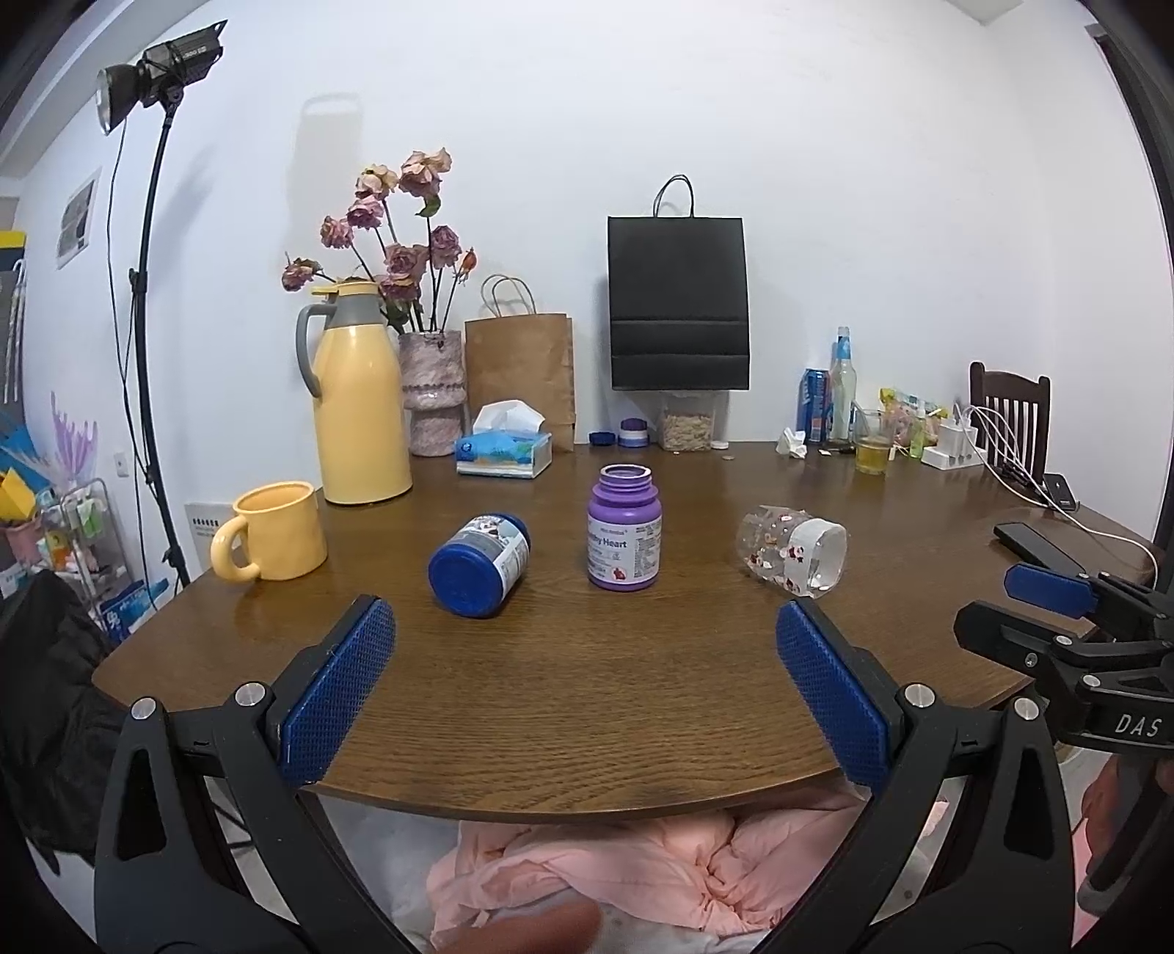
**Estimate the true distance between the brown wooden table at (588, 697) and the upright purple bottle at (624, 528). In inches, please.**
5.7

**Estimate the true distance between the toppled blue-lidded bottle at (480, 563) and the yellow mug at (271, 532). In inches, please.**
8.9

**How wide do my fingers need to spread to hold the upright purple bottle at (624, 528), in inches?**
2.4

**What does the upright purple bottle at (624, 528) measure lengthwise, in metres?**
0.109

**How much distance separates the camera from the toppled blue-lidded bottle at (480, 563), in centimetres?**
32.1

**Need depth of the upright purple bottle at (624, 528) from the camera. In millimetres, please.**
361

